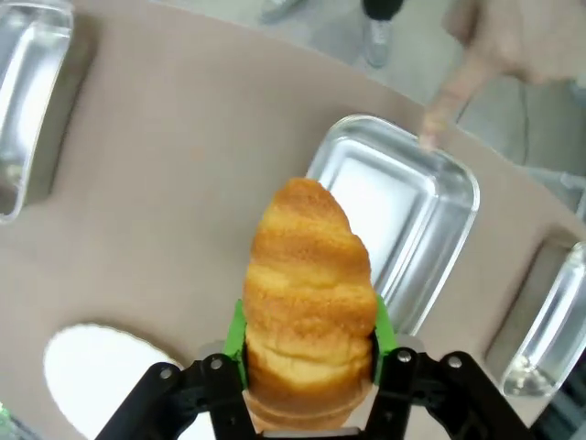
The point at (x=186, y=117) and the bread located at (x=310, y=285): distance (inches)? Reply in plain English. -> Between the point at (x=186, y=117) and the bread located at (x=310, y=285), the distance is 7.9 in.
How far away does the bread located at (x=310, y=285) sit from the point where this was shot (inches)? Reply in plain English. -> The estimated depth of the bread located at (x=310, y=285) from the camera is 4.4 in.
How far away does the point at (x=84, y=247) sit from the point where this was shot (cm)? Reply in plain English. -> The point at (x=84, y=247) has a depth from the camera of 27.2 cm.
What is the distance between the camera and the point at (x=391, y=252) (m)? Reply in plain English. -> The distance from the camera to the point at (x=391, y=252) is 0.281 m.
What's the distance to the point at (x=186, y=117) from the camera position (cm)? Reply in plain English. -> From the lens, the point at (x=186, y=117) is about 25.3 cm away.
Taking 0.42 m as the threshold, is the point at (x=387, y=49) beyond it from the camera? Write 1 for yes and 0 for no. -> 1
